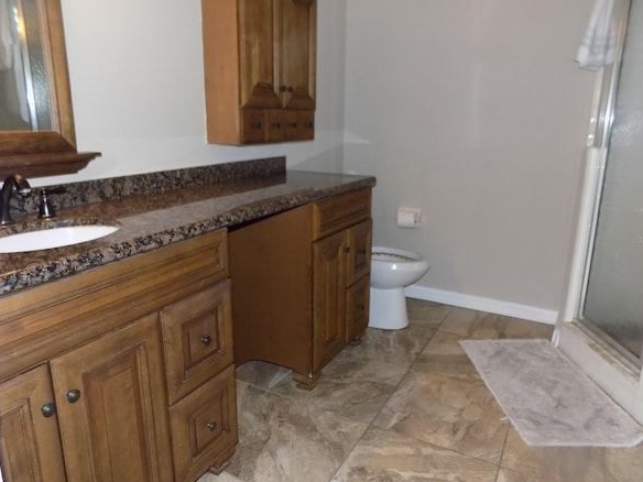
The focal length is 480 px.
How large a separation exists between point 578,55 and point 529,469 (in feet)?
5.85

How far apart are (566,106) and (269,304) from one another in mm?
1807

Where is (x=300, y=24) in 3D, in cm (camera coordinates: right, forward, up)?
(-10, 224, 100)

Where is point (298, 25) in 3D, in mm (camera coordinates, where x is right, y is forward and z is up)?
(-104, 2231, 996)

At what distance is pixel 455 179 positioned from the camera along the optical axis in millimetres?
2835

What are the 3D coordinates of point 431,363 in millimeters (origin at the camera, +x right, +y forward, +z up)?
(525, 2314, -588)

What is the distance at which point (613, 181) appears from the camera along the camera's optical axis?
2.24 m

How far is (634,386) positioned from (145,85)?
223 cm

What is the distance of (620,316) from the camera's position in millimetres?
2203

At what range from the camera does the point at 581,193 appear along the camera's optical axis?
2.32 meters

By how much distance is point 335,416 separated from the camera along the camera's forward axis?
75.2 inches

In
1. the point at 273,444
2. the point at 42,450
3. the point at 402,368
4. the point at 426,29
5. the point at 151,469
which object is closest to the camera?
the point at 42,450

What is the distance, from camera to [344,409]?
1954 millimetres

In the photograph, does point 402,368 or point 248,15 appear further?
point 402,368

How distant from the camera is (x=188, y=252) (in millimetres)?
1304

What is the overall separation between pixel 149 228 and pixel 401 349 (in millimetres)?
1582

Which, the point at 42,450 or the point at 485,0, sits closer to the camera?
the point at 42,450

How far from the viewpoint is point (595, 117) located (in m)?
2.30

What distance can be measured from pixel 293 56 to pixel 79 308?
1.60 m

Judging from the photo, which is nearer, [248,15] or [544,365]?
[248,15]

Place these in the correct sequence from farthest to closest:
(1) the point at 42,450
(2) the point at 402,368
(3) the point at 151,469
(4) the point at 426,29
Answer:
(4) the point at 426,29 > (2) the point at 402,368 > (3) the point at 151,469 > (1) the point at 42,450

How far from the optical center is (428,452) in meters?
1.71

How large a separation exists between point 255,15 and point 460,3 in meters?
1.28
